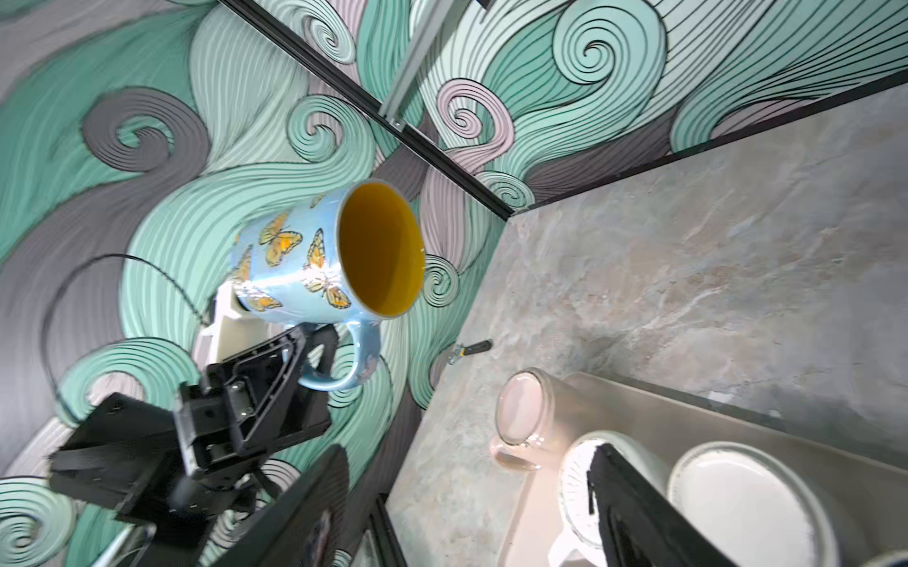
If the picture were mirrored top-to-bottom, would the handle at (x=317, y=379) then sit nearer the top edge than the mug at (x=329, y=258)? Yes
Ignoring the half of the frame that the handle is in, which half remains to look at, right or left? Right
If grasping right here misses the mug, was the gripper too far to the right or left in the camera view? Right
